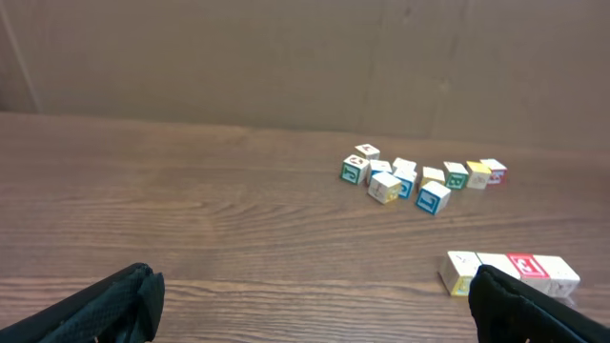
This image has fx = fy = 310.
The approach depth from the fingertips to the stray cube at (384, 189) is about 291 mm.
The left/right gap between the gripper fingers and the stray cube at (384, 189) measures 104 mm to the right.
